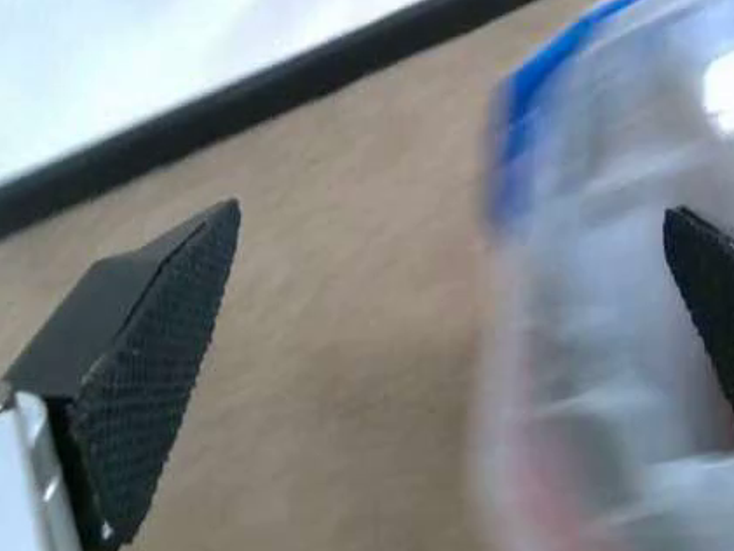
In the real scene, pixel <138, 115> and pixel <426, 333> are separated by 0.297 m, point to point.
Pixel <428, 183> sits 0.539 m from the camera.
Of pixel <318, 196> and pixel <360, 462>, the more remote from the camera is pixel <318, 196>.
In this image, the depth of pixel <440, 534> is roughly 0.445 m.
Straight-line distance, pixel <360, 462> to pixel <314, 401>: 0.054 m.
Judging by eye, pixel <138, 115> is 0.517 m from the camera.
